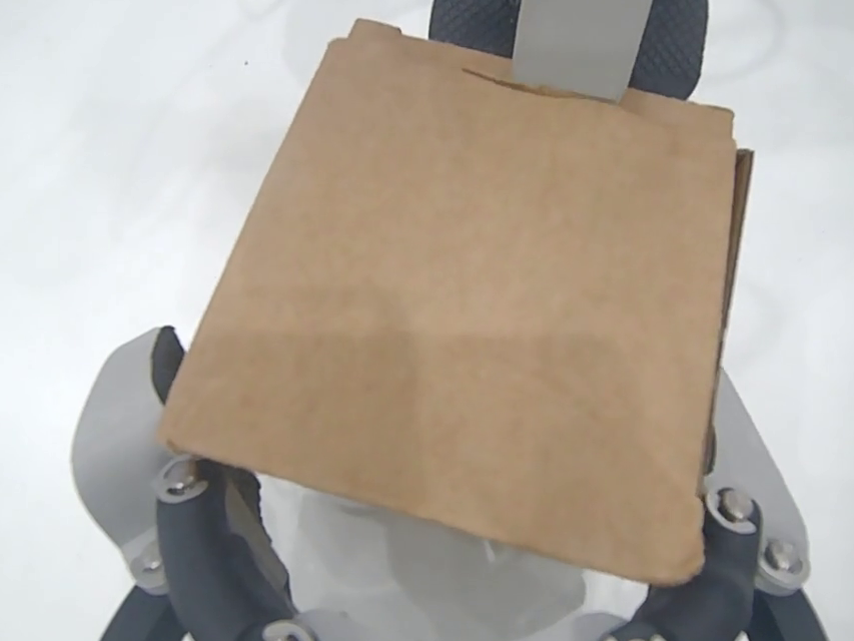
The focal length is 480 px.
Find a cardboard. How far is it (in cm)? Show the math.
Pixel: (468, 308)
Endpoints: (240, 235), (719, 354)
Span in the image = sqrt((719 - 240)^2 + (354 - 235)^2) = 494 px
Real span ≈ 7.9 cm
Depth = focal length * real span / span in the image = 480 * 7.9 / 494 = 7.7 cm
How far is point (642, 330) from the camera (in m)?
0.075
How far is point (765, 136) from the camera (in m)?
0.186
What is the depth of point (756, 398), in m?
0.157
